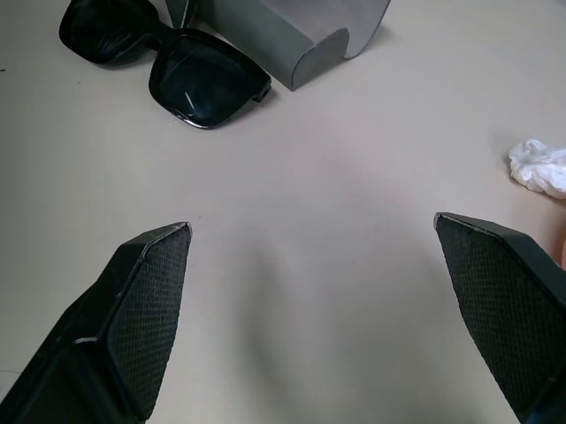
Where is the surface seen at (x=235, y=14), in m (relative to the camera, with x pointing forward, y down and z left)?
(0.228, -0.129, 0.030)

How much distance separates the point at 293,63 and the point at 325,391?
18.5cm

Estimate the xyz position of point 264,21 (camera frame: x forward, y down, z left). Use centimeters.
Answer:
(21.8, -11.8, 1.0)

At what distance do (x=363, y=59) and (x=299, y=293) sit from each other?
0.193m

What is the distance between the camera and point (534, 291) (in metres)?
0.062

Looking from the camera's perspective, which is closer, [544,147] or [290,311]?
[290,311]

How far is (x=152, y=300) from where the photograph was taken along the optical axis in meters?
0.071

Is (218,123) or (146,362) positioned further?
(218,123)

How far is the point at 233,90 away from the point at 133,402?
178 millimetres

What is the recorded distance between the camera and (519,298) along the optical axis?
66mm

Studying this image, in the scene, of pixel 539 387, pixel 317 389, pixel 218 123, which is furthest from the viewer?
pixel 218 123

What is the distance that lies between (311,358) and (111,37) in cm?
21.5

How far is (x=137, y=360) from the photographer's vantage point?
64mm

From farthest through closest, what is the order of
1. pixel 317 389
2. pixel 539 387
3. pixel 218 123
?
pixel 218 123 → pixel 317 389 → pixel 539 387

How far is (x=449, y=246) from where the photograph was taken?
0.305 feet

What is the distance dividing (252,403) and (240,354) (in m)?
0.018

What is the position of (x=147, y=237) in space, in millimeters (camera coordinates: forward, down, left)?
(80, 6, 31)

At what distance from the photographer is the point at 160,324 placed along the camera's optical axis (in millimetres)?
75

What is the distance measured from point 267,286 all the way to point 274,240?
2.4 centimetres

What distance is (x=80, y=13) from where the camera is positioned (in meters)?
0.215

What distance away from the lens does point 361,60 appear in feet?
0.863

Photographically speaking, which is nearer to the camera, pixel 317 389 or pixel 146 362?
pixel 146 362

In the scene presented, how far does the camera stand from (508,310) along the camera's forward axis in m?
0.069
